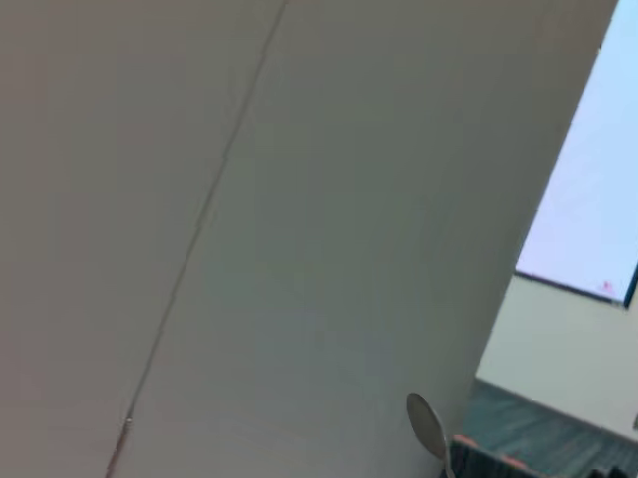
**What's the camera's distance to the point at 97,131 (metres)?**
about 0.33 m

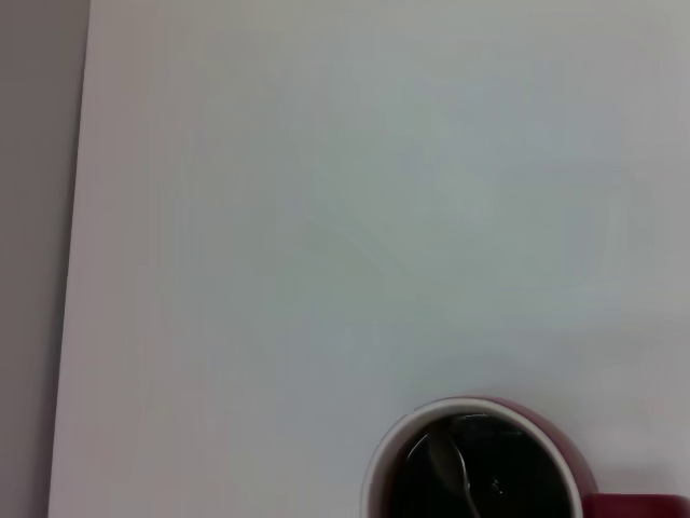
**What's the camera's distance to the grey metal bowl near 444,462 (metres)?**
about 0.29 m

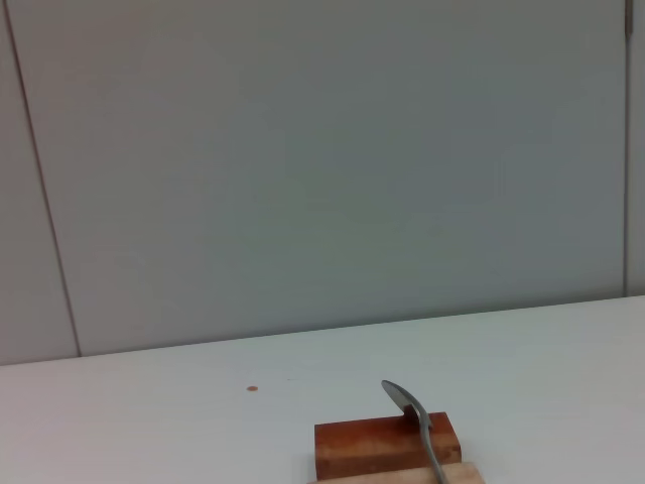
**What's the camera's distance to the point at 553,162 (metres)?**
about 0.42 m

